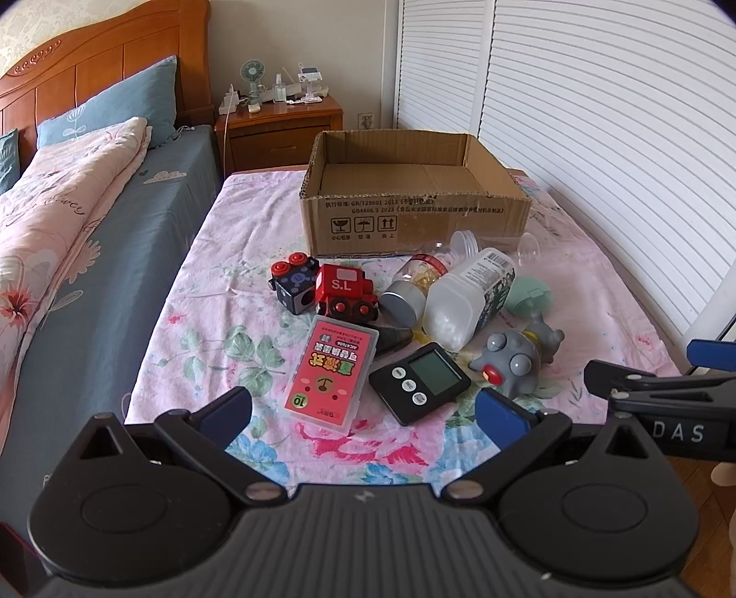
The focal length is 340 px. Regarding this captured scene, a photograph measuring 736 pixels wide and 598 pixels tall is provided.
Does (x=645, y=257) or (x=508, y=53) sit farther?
(x=508, y=53)

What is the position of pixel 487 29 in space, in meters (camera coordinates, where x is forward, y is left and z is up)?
(0.624, -0.320, 0.727)

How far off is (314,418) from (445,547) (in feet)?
0.653

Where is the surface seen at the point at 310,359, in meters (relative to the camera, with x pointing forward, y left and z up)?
(0.258, 0.041, -0.038)

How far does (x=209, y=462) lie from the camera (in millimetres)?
67

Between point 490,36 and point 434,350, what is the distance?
858 millimetres

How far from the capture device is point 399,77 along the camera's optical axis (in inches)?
51.91

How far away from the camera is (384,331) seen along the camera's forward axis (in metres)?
0.290

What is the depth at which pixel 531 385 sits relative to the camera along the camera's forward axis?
0.781 feet

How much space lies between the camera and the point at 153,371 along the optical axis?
0.270 metres

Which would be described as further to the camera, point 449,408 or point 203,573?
point 449,408

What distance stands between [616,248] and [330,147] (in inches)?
21.02

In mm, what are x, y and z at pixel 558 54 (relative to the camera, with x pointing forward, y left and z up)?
(462, -392, 513)

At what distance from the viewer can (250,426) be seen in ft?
0.782

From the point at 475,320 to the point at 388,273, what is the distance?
121mm

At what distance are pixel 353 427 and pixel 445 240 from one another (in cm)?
22.6

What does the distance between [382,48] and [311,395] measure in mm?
1632

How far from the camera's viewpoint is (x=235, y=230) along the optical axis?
420 millimetres

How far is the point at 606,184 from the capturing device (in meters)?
0.480

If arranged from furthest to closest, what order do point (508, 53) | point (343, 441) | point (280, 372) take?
point (508, 53) → point (280, 372) → point (343, 441)

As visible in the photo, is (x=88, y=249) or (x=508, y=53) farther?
(x=508, y=53)

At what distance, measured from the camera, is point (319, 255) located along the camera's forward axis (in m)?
0.372

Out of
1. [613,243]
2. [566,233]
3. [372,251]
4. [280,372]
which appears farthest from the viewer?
[613,243]
